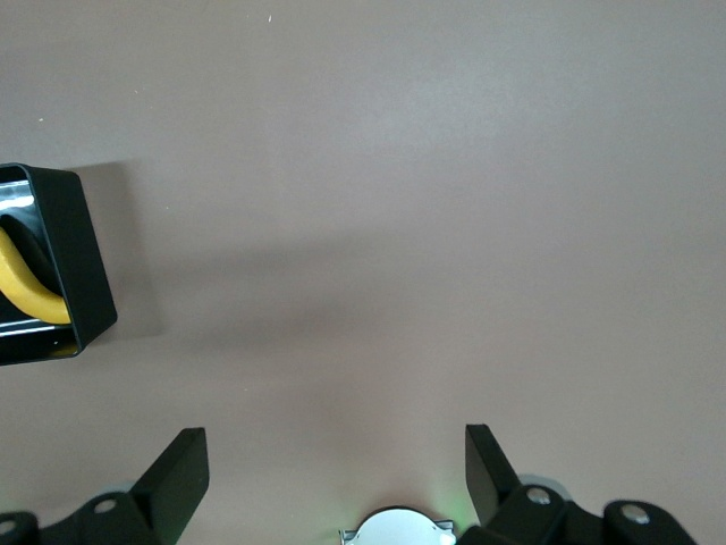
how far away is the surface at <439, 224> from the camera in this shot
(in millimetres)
605 millimetres

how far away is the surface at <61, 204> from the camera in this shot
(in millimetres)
547 millimetres

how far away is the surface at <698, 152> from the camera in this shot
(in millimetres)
572 millimetres

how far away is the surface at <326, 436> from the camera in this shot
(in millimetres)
691 millimetres

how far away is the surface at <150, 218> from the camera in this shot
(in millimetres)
613 millimetres

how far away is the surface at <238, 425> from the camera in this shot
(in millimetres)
690 millimetres

